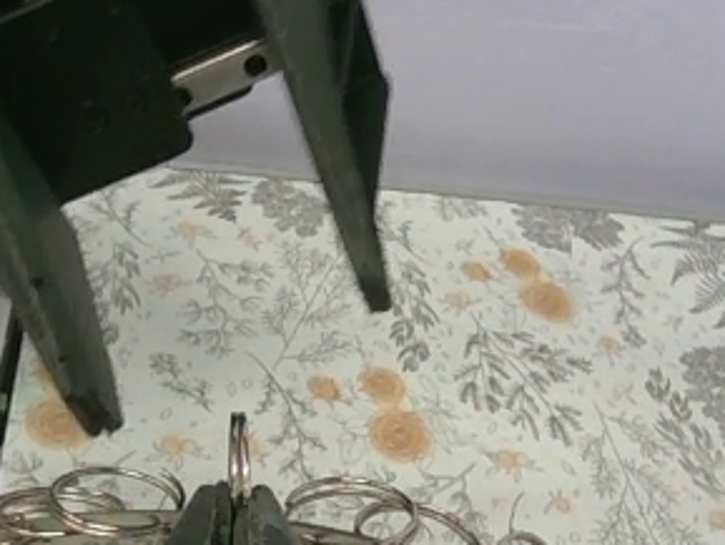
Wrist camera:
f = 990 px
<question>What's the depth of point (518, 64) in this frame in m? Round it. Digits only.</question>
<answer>0.80</answer>
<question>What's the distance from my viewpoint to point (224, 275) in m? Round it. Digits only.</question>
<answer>0.67</answer>
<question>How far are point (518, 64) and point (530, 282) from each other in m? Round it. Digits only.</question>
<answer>0.18</answer>
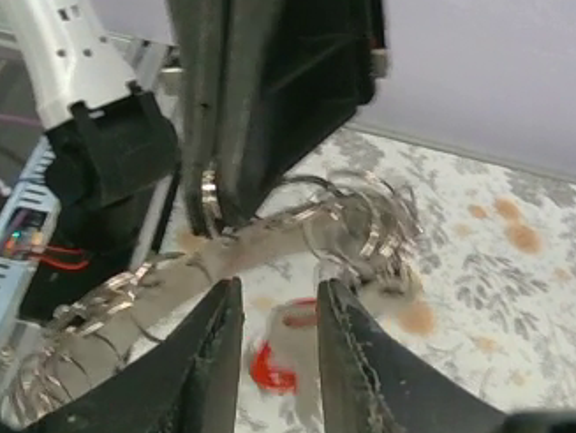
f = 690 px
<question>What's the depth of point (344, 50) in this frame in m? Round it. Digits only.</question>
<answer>0.21</answer>
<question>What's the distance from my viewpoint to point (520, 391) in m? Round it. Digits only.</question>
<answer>0.59</answer>
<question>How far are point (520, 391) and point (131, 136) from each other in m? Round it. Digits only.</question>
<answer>0.38</answer>
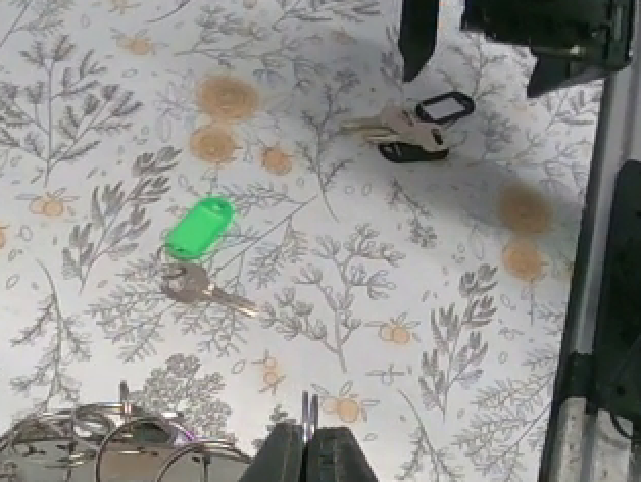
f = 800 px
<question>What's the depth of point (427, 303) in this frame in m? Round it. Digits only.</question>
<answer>0.46</answer>
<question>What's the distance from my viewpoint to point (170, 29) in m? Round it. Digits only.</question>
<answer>0.54</answer>
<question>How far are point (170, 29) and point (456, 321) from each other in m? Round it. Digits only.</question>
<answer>0.27</answer>
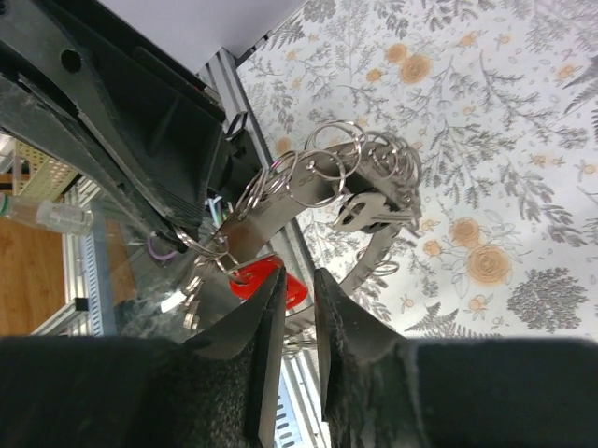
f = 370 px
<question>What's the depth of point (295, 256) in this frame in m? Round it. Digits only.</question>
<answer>0.50</answer>
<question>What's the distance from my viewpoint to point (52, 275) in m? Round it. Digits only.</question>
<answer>1.82</answer>
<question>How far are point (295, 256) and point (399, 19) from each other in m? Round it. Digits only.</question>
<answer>0.35</answer>
